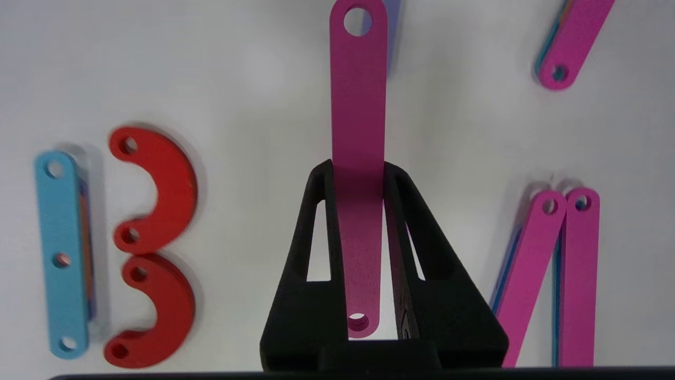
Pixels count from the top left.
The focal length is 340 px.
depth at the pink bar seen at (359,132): 12 cm
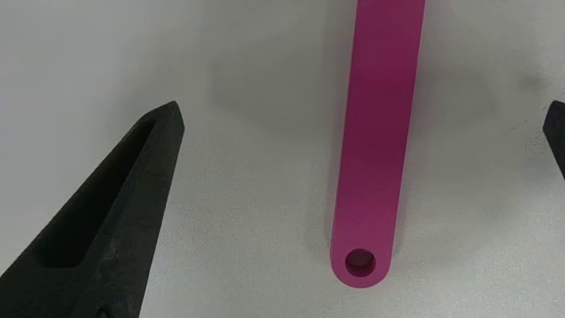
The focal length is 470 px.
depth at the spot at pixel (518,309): 14 cm
